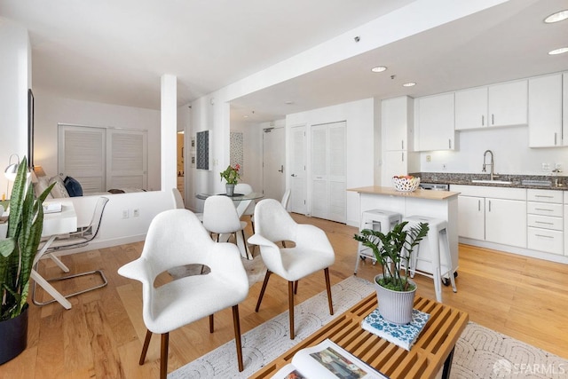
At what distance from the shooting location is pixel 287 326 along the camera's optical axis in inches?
78.0

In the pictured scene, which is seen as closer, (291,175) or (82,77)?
(82,77)

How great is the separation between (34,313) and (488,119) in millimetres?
5541

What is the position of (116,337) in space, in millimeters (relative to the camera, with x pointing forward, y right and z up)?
(1847, -1120, -992)

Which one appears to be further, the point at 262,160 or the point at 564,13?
the point at 262,160

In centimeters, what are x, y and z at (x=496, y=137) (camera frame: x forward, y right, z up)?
(416, 321, 79)

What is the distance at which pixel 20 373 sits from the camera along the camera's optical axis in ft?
5.01

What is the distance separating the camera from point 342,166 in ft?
17.1

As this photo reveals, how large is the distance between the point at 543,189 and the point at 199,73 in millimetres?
4719

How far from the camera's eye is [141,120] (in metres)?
6.55

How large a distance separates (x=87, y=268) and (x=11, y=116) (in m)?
1.72

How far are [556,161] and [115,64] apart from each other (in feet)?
19.9

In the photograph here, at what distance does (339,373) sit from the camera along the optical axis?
983 mm

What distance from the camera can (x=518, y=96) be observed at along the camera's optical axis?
3.67 meters

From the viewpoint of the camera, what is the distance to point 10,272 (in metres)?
1.65

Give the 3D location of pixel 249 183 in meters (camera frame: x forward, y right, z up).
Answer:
(7.48, -0.93, 0.17)

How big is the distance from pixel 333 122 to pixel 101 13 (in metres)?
3.82

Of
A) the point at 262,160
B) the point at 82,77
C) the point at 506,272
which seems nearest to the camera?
the point at 506,272

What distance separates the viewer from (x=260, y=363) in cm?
161

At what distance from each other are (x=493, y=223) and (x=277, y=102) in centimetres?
372

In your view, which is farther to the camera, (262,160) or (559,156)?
(262,160)

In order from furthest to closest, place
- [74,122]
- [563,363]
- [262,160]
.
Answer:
[262,160] > [74,122] > [563,363]

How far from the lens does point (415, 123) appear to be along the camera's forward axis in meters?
4.70
